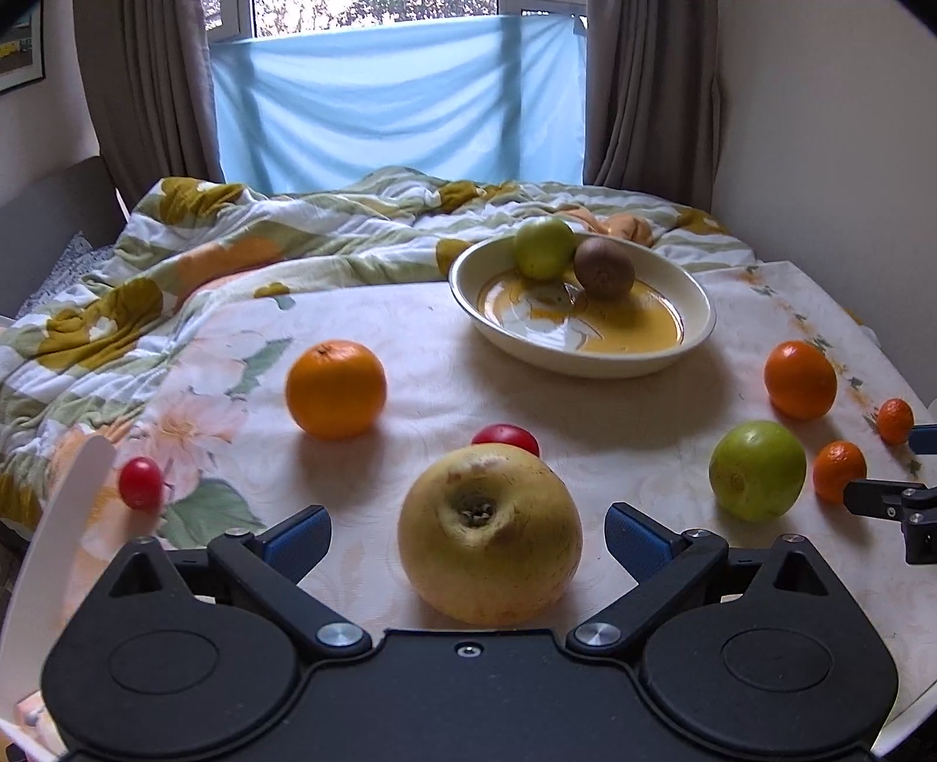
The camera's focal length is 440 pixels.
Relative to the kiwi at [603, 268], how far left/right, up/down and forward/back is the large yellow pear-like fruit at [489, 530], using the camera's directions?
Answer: Left by 95 mm / down by 146 mm / back by 173 mm
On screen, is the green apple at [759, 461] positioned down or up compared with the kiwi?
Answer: Down
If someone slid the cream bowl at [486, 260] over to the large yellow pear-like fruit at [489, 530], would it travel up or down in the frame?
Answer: Down
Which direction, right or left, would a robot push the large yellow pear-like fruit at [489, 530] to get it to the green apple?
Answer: Right
